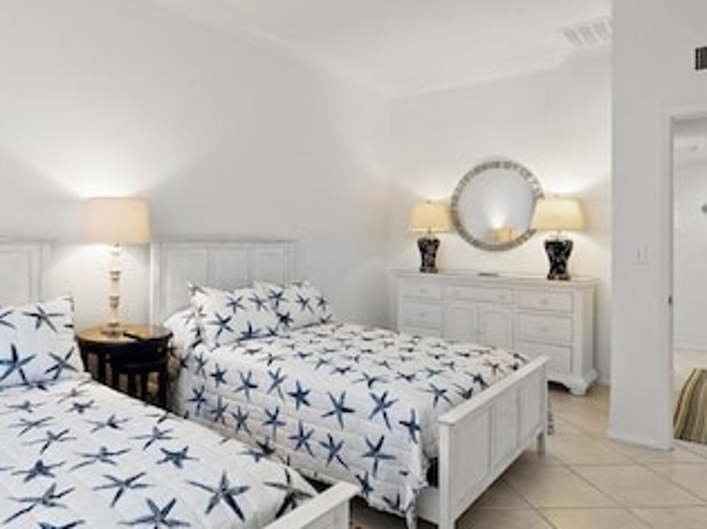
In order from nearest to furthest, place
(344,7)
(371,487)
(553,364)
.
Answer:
(371,487) < (344,7) < (553,364)

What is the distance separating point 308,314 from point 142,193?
1329mm

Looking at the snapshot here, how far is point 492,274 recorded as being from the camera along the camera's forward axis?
5.02 metres

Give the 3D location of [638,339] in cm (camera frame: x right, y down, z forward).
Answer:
(158, 43, 351)

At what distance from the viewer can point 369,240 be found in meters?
5.33

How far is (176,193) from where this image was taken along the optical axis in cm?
340

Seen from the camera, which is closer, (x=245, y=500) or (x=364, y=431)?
(x=245, y=500)

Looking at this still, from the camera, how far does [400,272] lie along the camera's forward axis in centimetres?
515

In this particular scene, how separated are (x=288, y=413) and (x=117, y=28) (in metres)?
2.38

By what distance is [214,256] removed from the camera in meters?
3.58

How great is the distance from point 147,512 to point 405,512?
50.3 inches

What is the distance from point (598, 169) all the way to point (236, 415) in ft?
11.6

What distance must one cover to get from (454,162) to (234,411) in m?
3.41

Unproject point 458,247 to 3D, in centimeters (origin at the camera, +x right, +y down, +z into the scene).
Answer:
(90, -16, 529)

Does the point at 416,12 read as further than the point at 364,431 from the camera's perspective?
Yes

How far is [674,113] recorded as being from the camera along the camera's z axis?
3.38m

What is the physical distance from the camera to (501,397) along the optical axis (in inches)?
106

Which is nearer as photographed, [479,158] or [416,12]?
[416,12]

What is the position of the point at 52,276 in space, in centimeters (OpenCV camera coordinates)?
(-163, 7, 268)

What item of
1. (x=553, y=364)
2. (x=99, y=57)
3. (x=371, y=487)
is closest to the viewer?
(x=371, y=487)

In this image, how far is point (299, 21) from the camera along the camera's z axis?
3.81 m

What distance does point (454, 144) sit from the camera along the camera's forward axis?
5268 millimetres

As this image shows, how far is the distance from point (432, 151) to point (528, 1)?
1790 mm
